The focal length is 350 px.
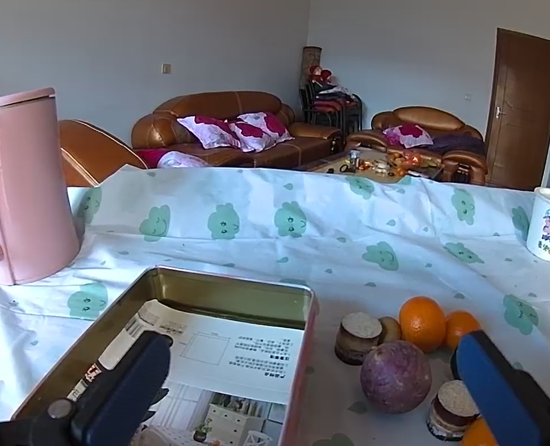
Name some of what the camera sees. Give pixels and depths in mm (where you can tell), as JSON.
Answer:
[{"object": "pink open tin box", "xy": [288, 392]}, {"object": "purple round fruit", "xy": [395, 376], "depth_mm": 187}, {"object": "pink kettle", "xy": [13, 188]}]

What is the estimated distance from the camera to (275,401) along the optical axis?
215 mm

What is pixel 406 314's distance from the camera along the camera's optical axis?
0.834ft

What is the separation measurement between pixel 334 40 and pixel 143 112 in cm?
297.2

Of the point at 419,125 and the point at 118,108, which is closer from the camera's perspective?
the point at 118,108

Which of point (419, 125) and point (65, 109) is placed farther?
point (419, 125)

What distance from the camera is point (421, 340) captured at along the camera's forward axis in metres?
0.244

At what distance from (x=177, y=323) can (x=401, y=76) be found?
4.521 m

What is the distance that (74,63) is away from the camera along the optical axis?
6.550 ft

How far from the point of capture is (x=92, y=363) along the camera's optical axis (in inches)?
8.37

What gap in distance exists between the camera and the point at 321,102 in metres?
4.071

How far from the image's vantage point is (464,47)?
3.456 meters

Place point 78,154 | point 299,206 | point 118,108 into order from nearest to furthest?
point 299,206 < point 78,154 < point 118,108

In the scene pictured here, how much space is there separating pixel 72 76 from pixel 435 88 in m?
3.945

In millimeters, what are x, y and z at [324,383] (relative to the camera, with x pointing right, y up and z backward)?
(34, -117, -233)

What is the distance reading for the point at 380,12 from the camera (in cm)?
384.0

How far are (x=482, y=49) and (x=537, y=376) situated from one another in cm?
452.8

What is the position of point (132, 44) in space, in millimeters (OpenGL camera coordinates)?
(-1178, 1425, -2359)
